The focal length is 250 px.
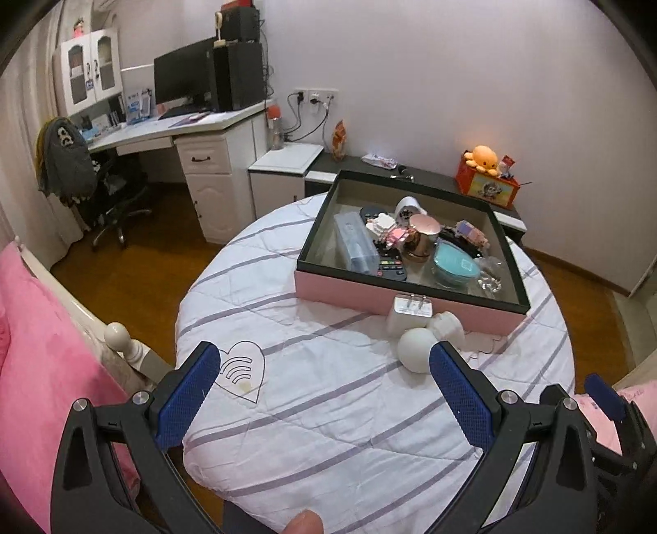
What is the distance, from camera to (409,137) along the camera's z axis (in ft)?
3.931

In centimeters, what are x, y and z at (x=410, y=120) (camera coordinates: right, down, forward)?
(47.3, -80.8, 112.6)

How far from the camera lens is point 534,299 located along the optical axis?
0.956ft

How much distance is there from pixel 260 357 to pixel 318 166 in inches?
46.18

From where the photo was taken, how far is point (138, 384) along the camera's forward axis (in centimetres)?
45.4

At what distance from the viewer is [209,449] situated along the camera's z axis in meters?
0.171

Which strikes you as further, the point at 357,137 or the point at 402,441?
the point at 357,137

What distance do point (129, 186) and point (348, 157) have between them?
1.504m

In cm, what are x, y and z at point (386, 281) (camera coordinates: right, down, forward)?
(6.4, 1.1, 24.5)

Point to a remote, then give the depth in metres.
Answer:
(388, 265), 0.313 metres

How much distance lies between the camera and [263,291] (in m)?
0.297

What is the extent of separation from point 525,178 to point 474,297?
1510 millimetres

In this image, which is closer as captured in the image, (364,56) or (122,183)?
(364,56)

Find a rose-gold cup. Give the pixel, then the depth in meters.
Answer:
(421, 238), 0.311 meters

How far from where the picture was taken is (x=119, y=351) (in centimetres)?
41.5

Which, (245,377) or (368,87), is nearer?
(245,377)

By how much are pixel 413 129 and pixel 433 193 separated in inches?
40.94

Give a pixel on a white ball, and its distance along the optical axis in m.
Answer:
(417, 349), 0.219 m

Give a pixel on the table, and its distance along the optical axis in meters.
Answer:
(329,411), 0.206 meters

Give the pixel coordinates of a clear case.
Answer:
[355, 242]

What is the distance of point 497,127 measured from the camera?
974 millimetres

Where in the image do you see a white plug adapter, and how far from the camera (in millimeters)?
(409, 314), 234 millimeters

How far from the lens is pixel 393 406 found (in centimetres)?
20.9
